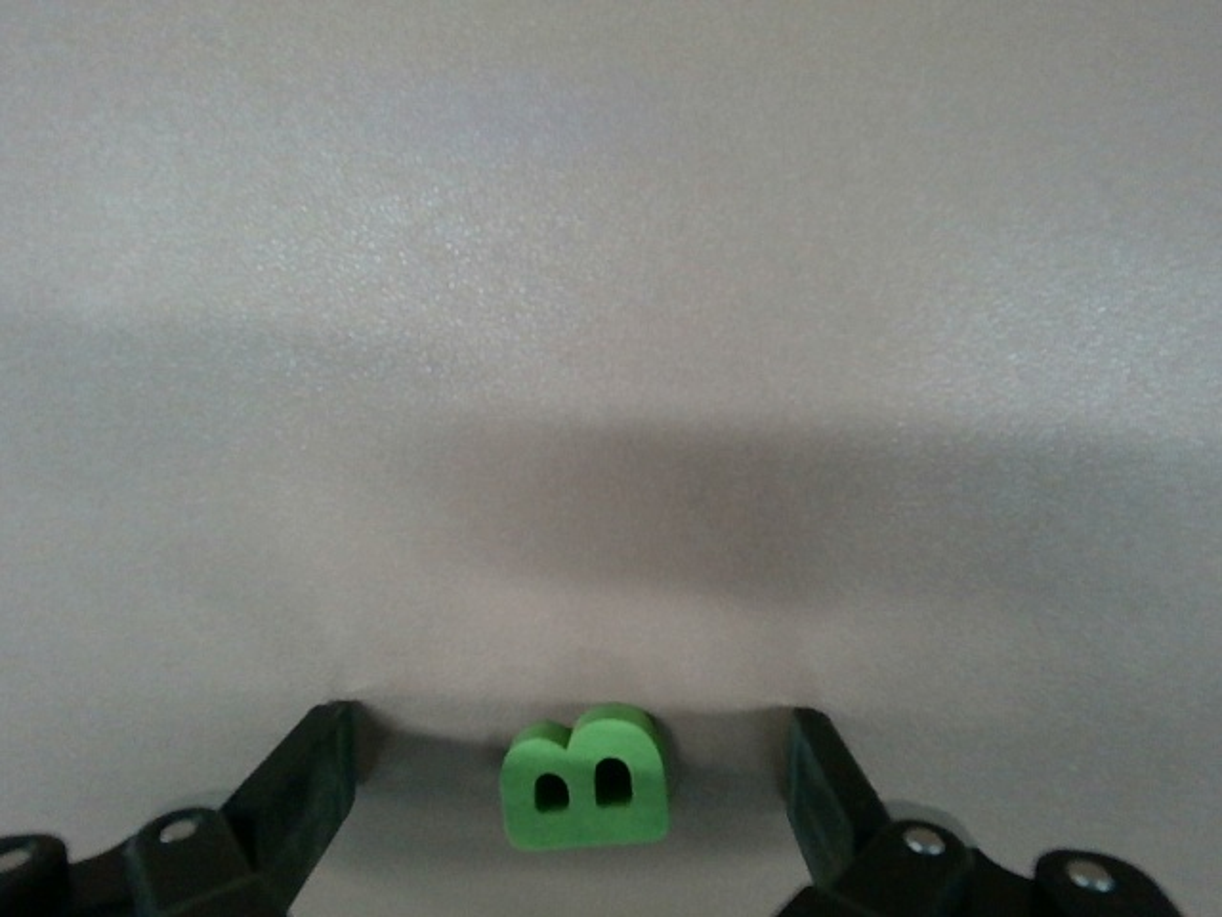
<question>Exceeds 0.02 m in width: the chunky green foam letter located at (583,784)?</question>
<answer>Yes.</answer>
